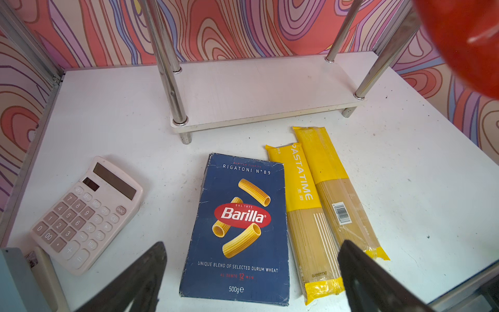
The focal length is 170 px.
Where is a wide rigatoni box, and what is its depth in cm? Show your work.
Position in the image: (236, 267)
Opposite edges: (194, 224), (286, 232)
Size in pixels = √((286 - 194)² + (232 - 224)²) = 92 px
Physical size ≈ 13.7 cm
Depth = focal length · physical size / size in pixels = 170 · 13.7 / 92 = 25.3 cm
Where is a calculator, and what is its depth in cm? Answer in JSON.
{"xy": [85, 219], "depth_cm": 28.6}
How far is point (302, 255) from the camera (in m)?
0.29
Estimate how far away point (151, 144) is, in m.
0.39
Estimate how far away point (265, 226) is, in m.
0.27
